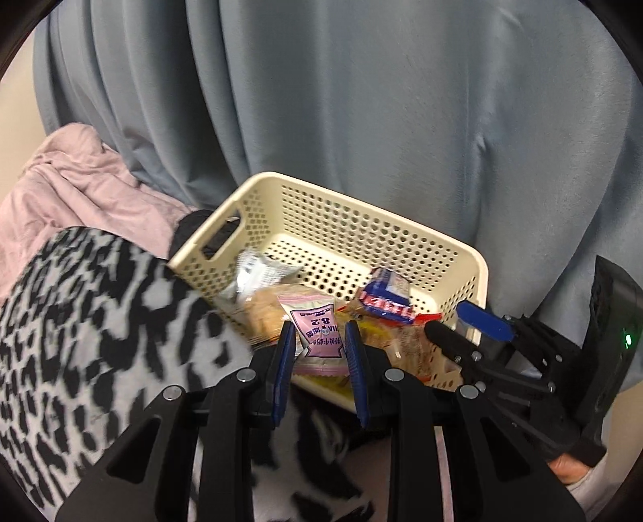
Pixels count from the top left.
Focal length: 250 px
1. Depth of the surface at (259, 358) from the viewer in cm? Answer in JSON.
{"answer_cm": 8.7}
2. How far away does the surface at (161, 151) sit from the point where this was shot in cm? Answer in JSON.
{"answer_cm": 29.0}
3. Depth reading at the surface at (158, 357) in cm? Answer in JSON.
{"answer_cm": 12.2}
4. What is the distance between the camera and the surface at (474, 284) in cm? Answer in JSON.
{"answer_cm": 21.7}
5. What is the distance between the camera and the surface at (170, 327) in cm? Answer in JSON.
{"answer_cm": 13.6}
